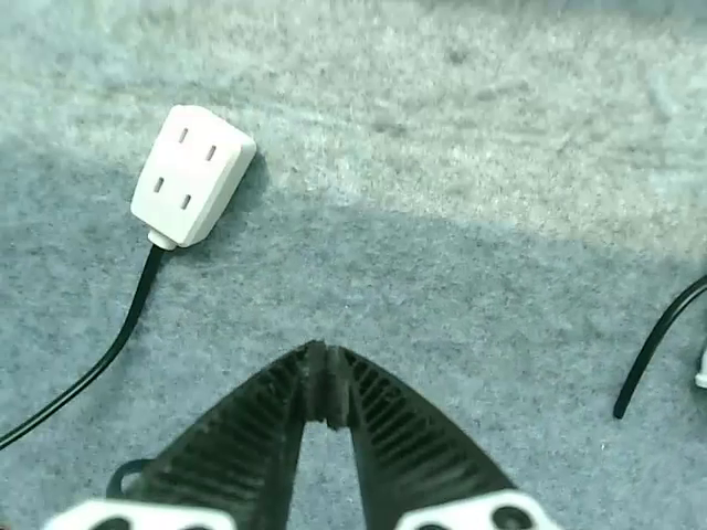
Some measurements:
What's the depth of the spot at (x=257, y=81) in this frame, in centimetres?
20.3cm
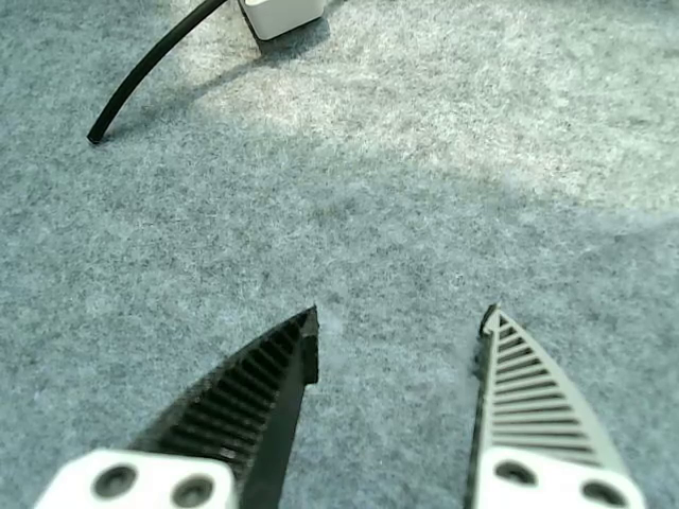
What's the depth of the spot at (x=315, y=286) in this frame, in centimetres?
16.3cm
